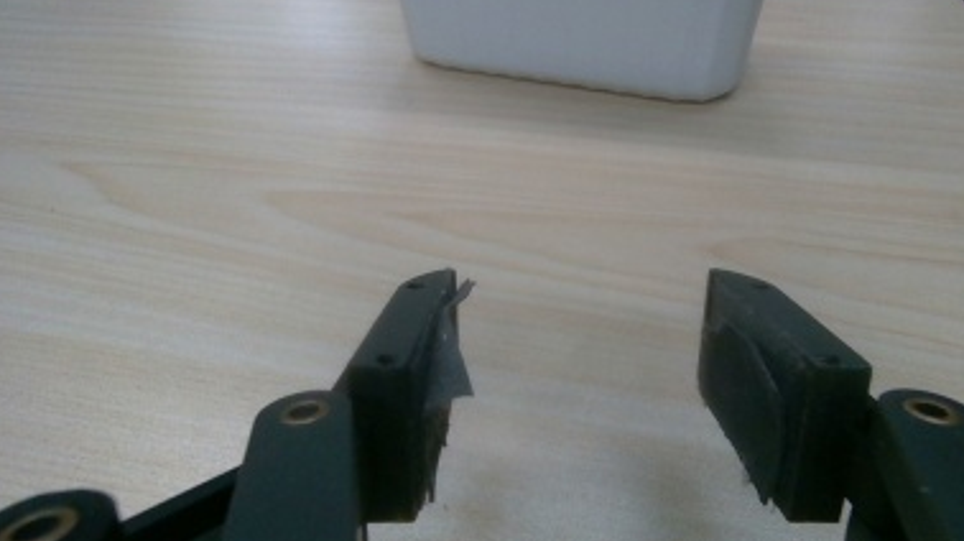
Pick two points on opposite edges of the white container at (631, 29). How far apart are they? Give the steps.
Real size ≈ 13.6 cm
Edge pixels: (411, 33), (751, 33)
Size in pixels = 751 − 411 = 340 px
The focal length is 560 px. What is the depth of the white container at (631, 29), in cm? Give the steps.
Depth = focal length × real size ÷ size in pixels = 560 × 13.6 ÷ 340 = 22.4 cm
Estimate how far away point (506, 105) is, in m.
0.22
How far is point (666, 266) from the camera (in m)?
0.16
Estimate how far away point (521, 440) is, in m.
0.13
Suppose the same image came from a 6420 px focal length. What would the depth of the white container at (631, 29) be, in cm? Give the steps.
Depth = focal length × real size ÷ size in pixels = 6420 × 13.6 ÷ 340 = 256.8 cm
